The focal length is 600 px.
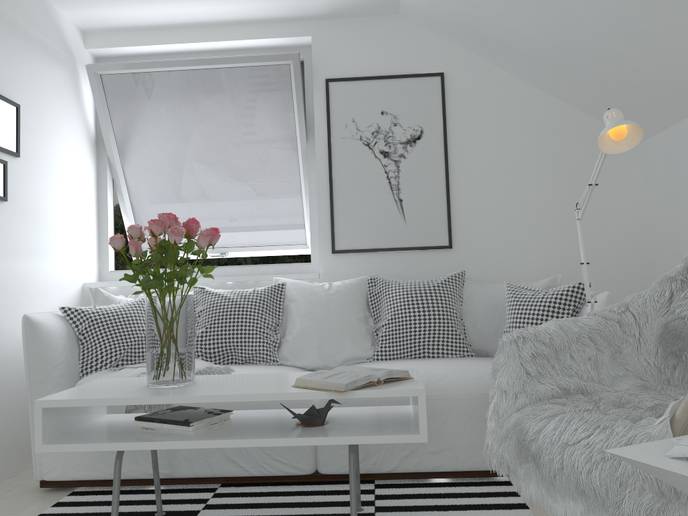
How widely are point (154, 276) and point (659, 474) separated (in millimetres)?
1643

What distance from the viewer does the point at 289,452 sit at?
248 cm

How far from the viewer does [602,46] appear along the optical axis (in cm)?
284

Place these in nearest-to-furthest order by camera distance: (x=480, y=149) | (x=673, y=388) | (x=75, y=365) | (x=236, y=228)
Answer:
(x=673, y=388) → (x=75, y=365) → (x=480, y=149) → (x=236, y=228)

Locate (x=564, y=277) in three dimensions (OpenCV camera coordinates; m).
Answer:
(1.31, 0.11, 3.53)

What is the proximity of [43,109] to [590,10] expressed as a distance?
279 cm

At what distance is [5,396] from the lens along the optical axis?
9.15ft

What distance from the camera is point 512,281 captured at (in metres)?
3.54

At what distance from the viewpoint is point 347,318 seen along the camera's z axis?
9.94 ft

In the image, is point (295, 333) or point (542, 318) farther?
point (295, 333)

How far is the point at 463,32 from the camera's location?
3435mm

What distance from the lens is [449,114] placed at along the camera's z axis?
361 cm

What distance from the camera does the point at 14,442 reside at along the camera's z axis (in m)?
2.85

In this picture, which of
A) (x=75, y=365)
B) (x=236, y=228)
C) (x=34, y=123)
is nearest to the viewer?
(x=75, y=365)

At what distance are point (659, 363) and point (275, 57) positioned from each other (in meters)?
2.68

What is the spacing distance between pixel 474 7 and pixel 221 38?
1559 mm

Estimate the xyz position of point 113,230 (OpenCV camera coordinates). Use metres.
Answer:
(-1.51, -0.18, 3.89)

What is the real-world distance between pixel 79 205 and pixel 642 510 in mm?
3328

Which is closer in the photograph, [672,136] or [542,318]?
[542,318]

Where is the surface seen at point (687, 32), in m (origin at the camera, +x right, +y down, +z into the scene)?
(1.40, -0.92, 2.43)

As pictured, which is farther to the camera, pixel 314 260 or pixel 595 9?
pixel 314 260

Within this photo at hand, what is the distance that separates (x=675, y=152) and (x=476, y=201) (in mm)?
1074

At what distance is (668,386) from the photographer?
5.84ft
